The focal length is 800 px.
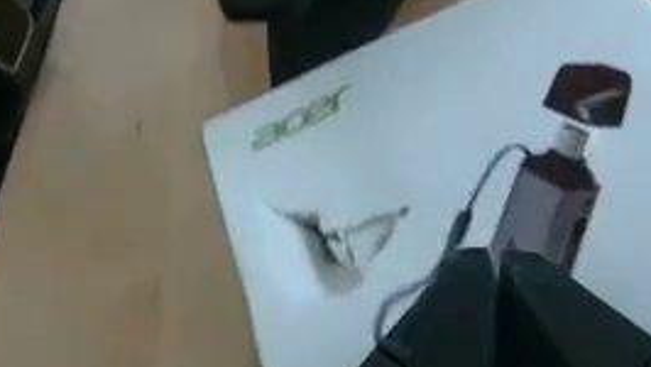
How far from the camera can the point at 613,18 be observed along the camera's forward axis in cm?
17.3

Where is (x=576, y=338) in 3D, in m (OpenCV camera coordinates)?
(0.024, 0.015, 0.075)

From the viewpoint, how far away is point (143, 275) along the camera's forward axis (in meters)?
0.18

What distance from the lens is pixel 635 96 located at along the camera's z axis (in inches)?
6.03

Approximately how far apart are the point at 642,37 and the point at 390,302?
0.269 feet

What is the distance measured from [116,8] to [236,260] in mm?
168

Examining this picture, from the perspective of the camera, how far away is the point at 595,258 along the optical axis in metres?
0.13

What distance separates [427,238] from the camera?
5.74 inches

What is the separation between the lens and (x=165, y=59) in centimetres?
25.5

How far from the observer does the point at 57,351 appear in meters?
0.17

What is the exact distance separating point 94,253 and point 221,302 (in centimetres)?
4.5

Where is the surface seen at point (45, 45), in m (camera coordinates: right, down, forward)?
(-0.099, -0.050, 0.299)

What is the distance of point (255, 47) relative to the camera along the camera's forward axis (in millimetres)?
238

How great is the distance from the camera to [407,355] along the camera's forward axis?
0.07 m

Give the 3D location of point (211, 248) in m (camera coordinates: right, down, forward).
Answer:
(-0.024, 0.014, 0.179)
